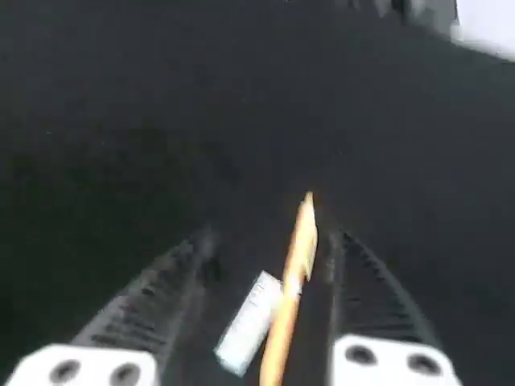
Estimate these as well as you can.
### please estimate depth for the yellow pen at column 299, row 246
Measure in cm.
The yellow pen at column 299, row 246 is at a depth of 27 cm.

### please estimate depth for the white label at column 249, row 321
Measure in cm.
The white label at column 249, row 321 is at a depth of 25 cm.

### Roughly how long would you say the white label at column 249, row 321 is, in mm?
Judging from the image, the white label at column 249, row 321 is about 66 mm long.

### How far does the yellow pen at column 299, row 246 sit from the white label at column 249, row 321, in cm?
Straight-line distance, the white label at column 249, row 321 to the yellow pen at column 299, row 246: 6 cm.

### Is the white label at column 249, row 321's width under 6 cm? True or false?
True

